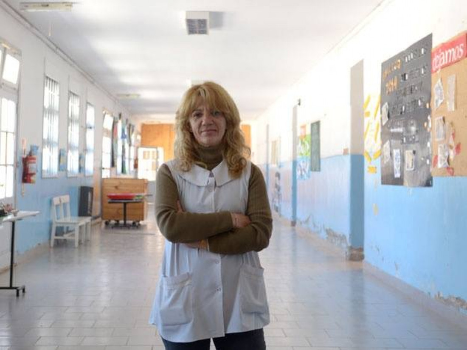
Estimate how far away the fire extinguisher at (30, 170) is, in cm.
705.1
